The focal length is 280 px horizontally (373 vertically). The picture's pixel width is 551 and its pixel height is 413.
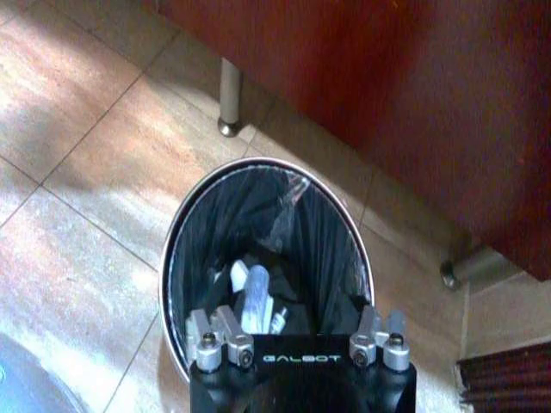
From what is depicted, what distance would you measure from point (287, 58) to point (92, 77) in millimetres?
553

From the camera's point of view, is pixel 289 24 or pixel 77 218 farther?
pixel 77 218

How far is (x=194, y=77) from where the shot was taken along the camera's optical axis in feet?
2.524

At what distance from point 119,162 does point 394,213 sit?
2.245ft

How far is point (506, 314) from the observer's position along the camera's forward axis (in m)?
0.544

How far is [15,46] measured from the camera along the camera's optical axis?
0.700 m

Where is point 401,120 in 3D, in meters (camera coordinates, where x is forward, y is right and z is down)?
(0.444, 0.198, -0.110)

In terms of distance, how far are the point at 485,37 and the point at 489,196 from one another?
0.202 metres

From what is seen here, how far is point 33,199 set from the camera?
1.928 feet

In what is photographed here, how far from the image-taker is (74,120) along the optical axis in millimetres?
667

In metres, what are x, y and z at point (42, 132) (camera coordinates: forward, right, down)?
(0.640, -0.542, -0.139)

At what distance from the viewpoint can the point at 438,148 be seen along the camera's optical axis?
0.442 m

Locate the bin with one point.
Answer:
(176, 258)

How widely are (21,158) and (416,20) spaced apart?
78.9cm

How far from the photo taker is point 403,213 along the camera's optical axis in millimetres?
726

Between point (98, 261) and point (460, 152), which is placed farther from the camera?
point (98, 261)

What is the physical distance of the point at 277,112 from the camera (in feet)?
2.527
